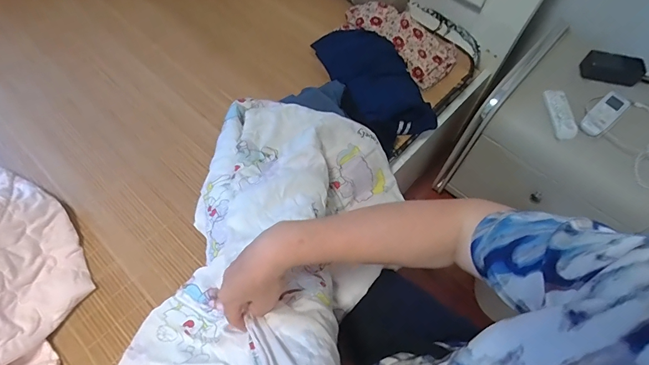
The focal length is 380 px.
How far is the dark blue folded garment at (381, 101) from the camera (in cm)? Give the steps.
Edge pixels: (320, 38), (391, 156)
True size ≈ 34.4 cm
Size in the image = √((391 - 320)² + (156 - 38)²) = 138 px
Distance from the camera = focal length × true size / size in the image = 380 × 34.4 / 138 = 94.7 cm
